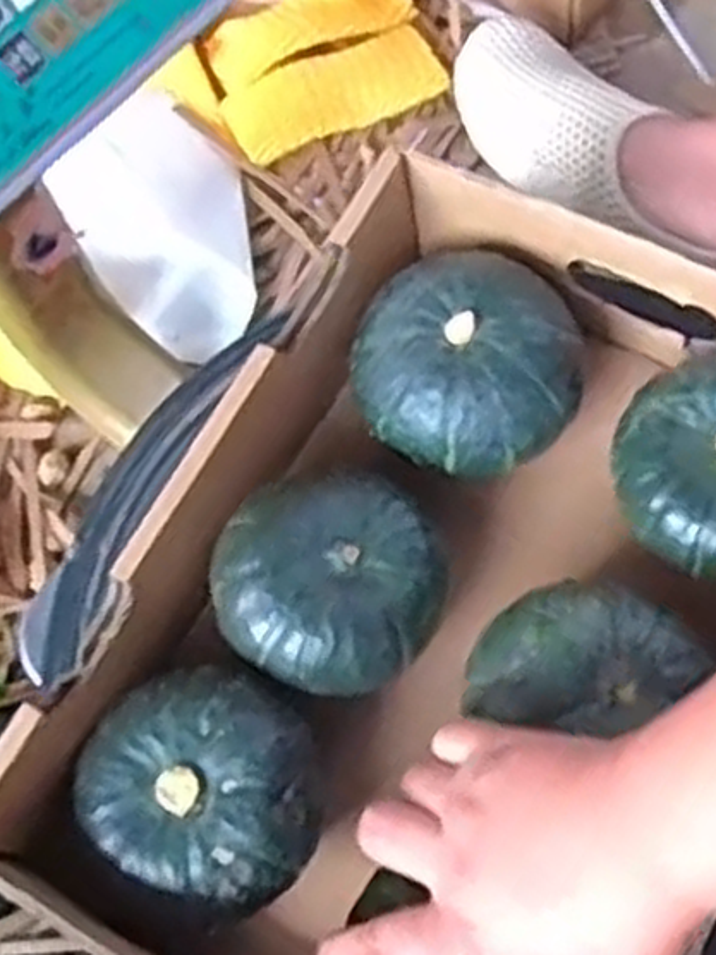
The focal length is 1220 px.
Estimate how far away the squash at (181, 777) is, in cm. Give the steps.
Edges: (202, 665), (204, 912)
True size ≈ 9.9 cm
Apparent size = sqrt((204 - 202)^2 + (912 - 665)^2) = 247 px
Depth = focal length * true size / apparent size = 1220 * 9.9 / 247 = 48.9 cm
